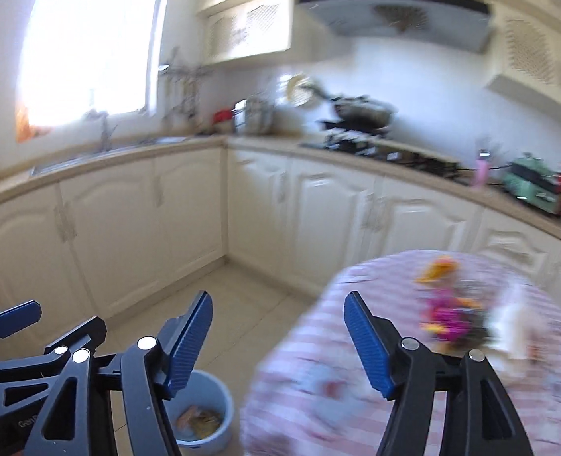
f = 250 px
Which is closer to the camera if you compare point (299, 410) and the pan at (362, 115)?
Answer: point (299, 410)
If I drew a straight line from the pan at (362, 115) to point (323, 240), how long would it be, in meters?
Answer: 0.596 meters
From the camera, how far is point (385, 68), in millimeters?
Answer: 1096 millimeters
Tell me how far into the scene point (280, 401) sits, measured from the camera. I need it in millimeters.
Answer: 171 millimeters
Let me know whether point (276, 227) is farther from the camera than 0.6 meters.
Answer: yes
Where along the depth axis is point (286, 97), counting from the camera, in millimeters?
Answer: 1492 millimeters
